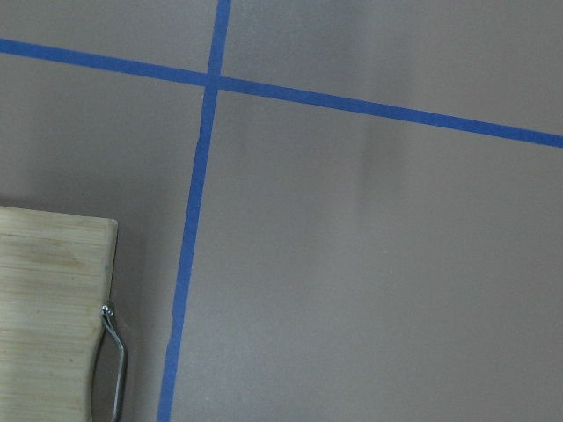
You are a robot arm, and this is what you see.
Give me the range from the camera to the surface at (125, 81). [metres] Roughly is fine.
0.31 m
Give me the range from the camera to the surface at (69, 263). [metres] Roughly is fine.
0.29 m
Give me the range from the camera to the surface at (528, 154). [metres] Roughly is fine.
0.35 m
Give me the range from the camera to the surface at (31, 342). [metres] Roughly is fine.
0.29 m
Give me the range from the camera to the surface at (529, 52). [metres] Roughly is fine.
0.34 m
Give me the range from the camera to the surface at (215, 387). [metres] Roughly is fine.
0.32 m
